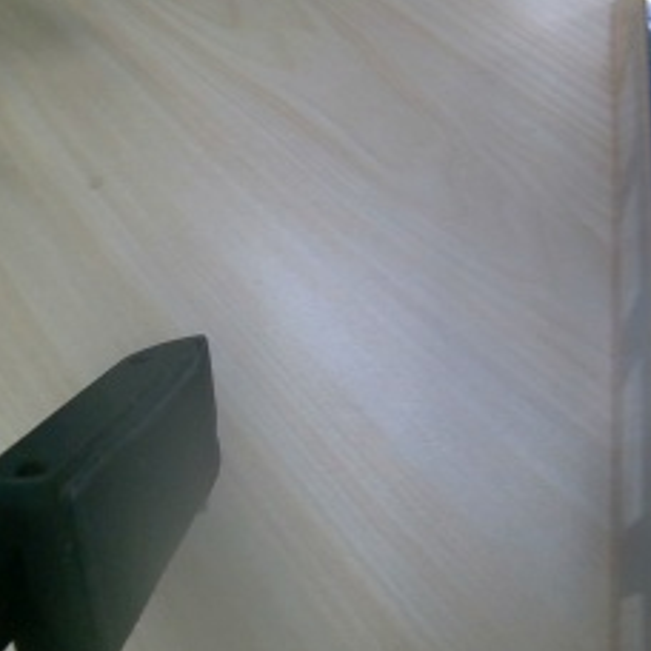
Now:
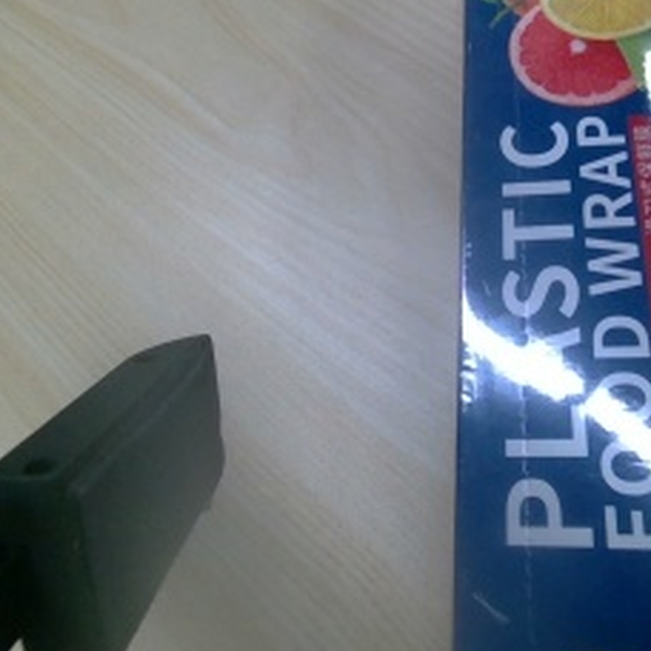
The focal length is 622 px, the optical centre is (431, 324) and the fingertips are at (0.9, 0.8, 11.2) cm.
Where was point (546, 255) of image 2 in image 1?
out of view
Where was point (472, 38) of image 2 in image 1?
out of view
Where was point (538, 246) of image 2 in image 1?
out of view
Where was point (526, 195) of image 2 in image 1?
out of view
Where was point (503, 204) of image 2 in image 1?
out of view
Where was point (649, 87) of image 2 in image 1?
out of view
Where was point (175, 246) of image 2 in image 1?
[335, 275]
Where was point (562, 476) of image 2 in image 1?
out of view
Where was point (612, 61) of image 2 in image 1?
out of view
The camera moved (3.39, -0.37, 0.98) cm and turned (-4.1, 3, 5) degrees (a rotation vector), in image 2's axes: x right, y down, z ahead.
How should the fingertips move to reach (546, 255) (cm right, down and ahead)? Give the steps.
In image 1: out of view, so can't triangulate
Depth by eye ≈ 11.7 cm
Right of the camera = (x - centre x) · depth / focal length = (546 - 431) · 11.7 / 622 = 2.2 cm
Down from the camera = (y - centre y) · depth / focal length = (255 - 324) · 11.7 / 622 = -1.3 cm
Offset = (right, down, depth) - fingertips = (2.2, -1.3, 11.7) - (0.9, 0.8, 11.2) = (1.3, -2.1, 0.5) cm
If I closed now, would that point be between the fingertips? no
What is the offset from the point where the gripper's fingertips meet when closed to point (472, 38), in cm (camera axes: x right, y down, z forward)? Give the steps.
In image 1: out of view, so can't triangulate
Depth by eye ≈ 14.2 cm
Right of the camera = (x - centre x) · depth / focal length = (472 - 431) · 14.2 / 622 = 0.9 cm
Down from the camera = (y - centre y) · depth / focal length = (38 - 324) · 14.2 / 622 = -6.5 cm
Offset = (right, down, depth) - fingertips = (0.9, -6.5, 14.2) - (0.9, 0.8, 11.2) = (0.0, -7.3, 3.0) cm
If I closed now, would that point be between the fingertips? no
